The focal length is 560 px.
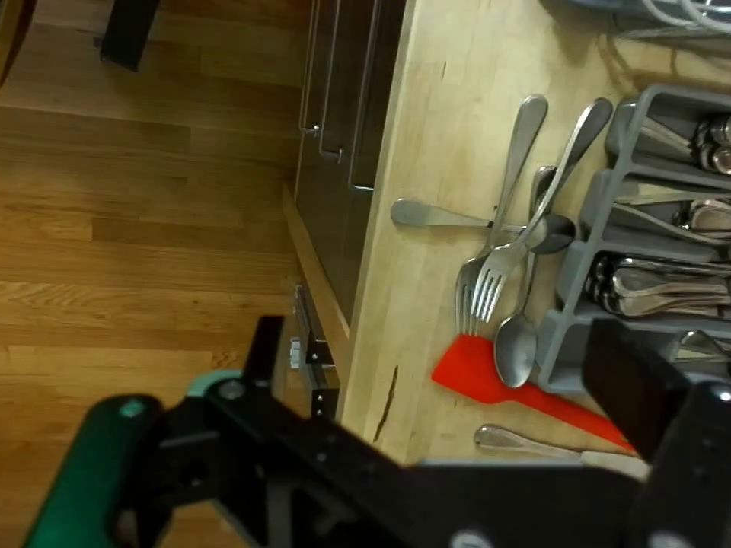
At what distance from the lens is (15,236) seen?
122.8 centimetres

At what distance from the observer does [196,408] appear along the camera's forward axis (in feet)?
0.371

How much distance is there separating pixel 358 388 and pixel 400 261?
12.2cm

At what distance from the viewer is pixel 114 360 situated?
1.401m

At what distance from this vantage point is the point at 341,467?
0.086m

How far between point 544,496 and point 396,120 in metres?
0.354

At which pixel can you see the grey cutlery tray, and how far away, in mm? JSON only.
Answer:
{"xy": [579, 251], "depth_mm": 460}

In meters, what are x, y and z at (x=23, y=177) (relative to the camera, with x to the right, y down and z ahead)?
(-0.750, -0.212, 1.182)

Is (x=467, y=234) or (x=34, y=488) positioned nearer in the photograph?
(x=467, y=234)

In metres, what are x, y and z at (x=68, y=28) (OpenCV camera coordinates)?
(-0.599, -0.497, 1.094)

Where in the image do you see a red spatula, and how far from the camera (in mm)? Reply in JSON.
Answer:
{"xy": [477, 368], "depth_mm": 507}

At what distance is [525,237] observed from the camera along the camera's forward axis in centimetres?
46.6

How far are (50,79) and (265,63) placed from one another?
446 millimetres

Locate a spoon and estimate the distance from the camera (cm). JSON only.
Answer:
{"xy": [515, 353], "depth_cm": 49.3}

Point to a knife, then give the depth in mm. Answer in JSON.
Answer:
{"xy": [521, 442], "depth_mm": 555}

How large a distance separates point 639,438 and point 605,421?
18.53 inches

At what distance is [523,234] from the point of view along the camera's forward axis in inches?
18.30

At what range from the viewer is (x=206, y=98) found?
1206mm

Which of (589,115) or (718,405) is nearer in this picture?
(718,405)

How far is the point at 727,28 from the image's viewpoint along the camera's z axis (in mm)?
313

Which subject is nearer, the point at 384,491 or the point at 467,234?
the point at 384,491
